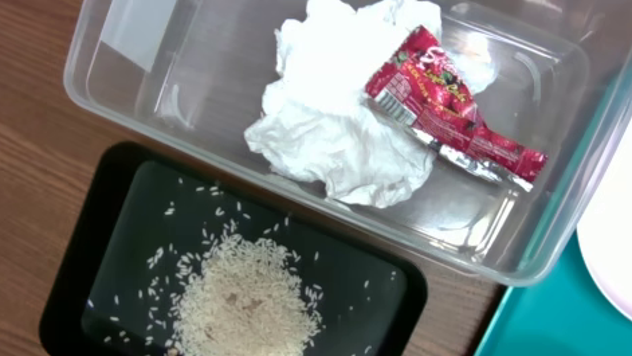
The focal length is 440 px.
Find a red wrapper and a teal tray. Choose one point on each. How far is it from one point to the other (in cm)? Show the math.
Red wrapper: at (419, 92), depth ≈ 31.4 cm
Teal tray: at (560, 339), depth ≈ 33.6 cm
Offset across the image ≈ 21.7 cm
Depth offset = 33.6 - 31.4 = 2.2 cm
Total distance = √(offset across the image² + depth offset²) = √(21.7² + 2.2²) = 21.8 cm
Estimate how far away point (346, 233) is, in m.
0.358
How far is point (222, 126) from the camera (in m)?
0.362
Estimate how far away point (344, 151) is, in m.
0.334
